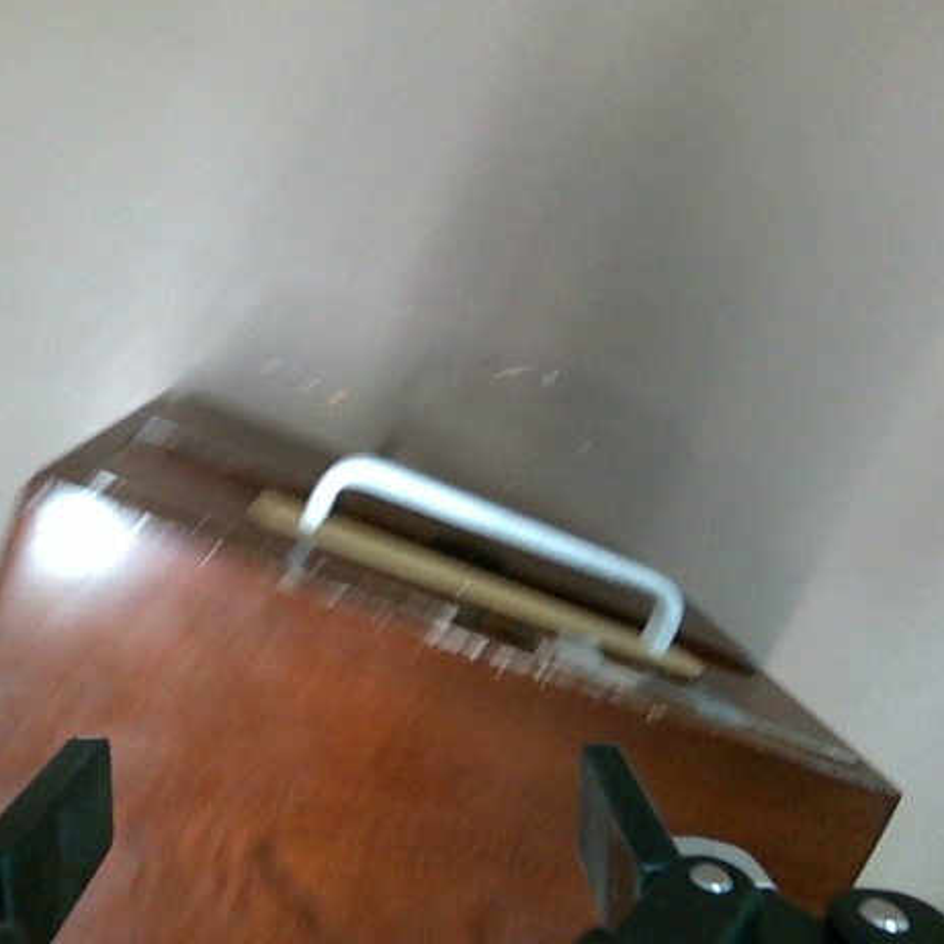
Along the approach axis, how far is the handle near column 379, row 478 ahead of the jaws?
153 millimetres.
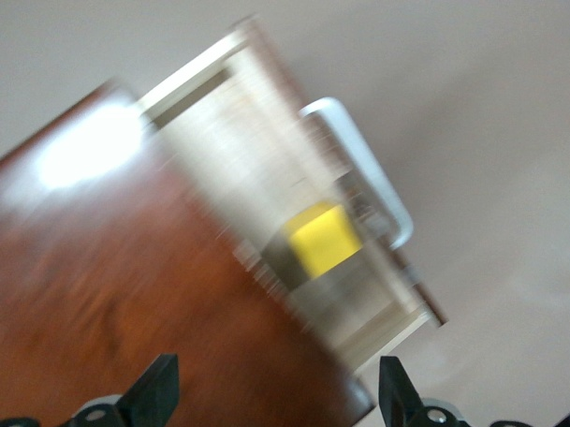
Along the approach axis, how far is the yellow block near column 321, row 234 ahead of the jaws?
216 millimetres.
